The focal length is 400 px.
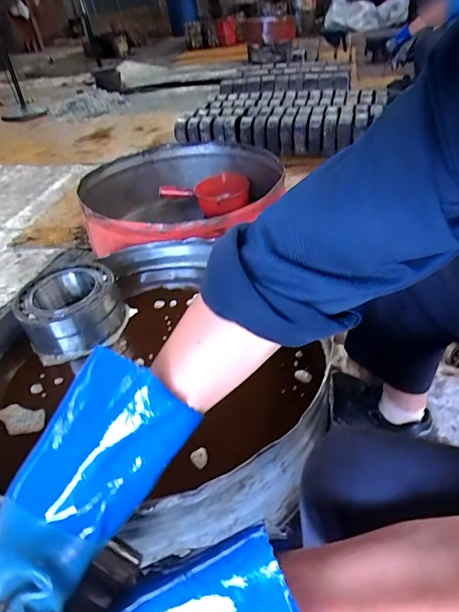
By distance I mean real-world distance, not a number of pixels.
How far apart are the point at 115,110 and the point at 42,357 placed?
2099mm

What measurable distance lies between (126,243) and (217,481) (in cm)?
68.4

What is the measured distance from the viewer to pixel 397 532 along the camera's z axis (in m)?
0.28

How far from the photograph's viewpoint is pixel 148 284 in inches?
36.37

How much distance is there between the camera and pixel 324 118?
177.1 centimetres

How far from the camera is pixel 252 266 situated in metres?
0.31

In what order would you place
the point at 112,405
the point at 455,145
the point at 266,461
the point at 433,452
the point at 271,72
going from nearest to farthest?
1. the point at 455,145
2. the point at 112,405
3. the point at 433,452
4. the point at 266,461
5. the point at 271,72

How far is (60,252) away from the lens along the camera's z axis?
1.57 meters

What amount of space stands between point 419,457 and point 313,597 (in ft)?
0.48

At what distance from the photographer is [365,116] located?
171.3 cm

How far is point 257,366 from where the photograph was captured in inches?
13.35

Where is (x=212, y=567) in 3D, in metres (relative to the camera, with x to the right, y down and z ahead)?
(-0.010, 0.161, 0.249)

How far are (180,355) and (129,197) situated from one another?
42.97 inches

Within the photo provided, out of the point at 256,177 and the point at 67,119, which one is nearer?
the point at 256,177

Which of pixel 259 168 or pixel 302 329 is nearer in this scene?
pixel 302 329

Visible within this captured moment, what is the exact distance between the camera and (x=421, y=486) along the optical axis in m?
0.31

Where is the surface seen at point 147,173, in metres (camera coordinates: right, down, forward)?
(-0.261, -0.423, 1.290)

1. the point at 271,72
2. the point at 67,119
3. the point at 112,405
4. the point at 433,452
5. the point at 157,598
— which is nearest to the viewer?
the point at 157,598

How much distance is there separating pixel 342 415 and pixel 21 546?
28.08 inches

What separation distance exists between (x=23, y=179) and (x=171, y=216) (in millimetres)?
1111

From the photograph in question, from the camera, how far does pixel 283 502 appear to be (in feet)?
1.82

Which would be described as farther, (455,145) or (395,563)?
(395,563)

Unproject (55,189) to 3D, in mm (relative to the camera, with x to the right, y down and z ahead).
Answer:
(-857, -572, 1991)
